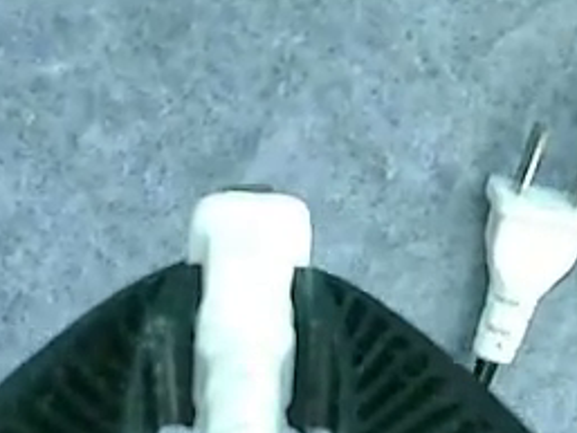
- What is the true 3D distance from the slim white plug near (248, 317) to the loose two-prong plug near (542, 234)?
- About 107mm, straight-line.
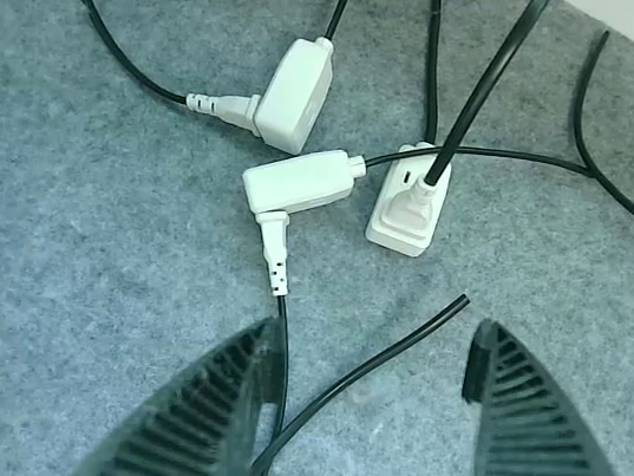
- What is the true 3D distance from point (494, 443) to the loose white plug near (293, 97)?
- About 197mm, straight-line.
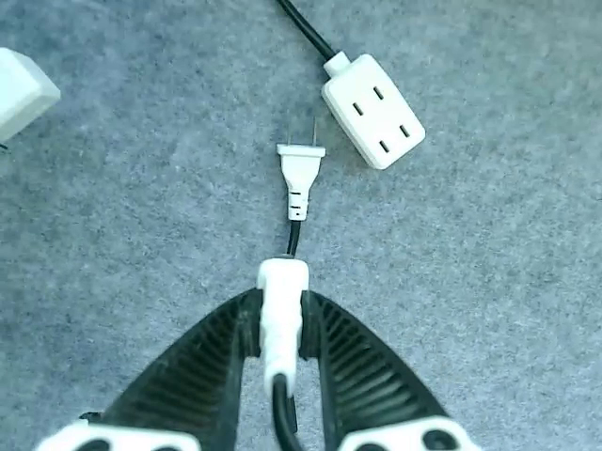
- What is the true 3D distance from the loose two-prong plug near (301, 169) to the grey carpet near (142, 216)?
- About 86mm, straight-line.
